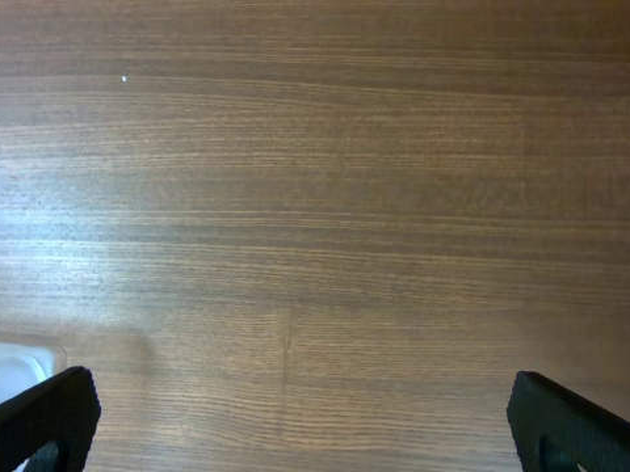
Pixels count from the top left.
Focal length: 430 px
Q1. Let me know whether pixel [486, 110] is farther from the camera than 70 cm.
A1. No.

